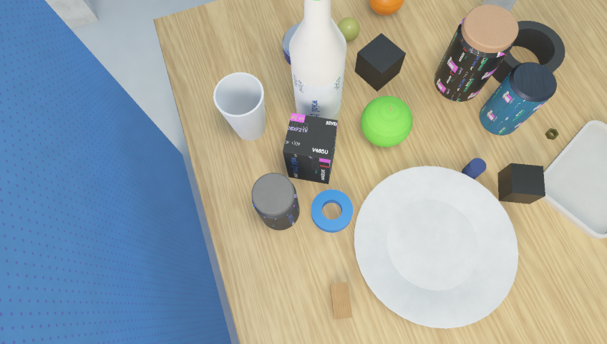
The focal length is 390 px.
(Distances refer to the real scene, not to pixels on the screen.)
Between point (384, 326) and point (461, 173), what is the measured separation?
0.875 feet

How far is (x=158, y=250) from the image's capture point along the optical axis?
2.674 feet

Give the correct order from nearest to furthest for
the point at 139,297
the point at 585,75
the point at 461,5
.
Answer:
the point at 139,297, the point at 585,75, the point at 461,5

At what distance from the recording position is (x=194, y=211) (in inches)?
49.20

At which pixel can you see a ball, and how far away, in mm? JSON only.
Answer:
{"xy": [349, 28], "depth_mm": 704}

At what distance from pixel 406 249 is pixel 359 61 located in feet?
1.06

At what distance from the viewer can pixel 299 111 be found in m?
0.64

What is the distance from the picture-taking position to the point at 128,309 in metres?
0.60

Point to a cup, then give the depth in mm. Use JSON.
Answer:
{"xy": [241, 101], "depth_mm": 659}

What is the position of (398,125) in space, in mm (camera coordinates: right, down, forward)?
(146, -72, 605)

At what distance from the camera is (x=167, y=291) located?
0.79m

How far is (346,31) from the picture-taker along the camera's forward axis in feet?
2.32

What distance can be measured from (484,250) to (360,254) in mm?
191

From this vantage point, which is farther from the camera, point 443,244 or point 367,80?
point 367,80

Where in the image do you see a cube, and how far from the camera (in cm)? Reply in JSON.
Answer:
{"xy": [521, 183], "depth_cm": 59.1}

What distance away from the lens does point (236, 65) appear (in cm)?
73.4

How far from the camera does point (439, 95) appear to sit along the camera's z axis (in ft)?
2.29

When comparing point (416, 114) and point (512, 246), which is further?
point (416, 114)

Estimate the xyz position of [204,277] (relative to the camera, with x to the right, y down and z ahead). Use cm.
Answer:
(-27.7, 29.5, 109.9)

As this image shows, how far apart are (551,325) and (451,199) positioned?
8.82 inches
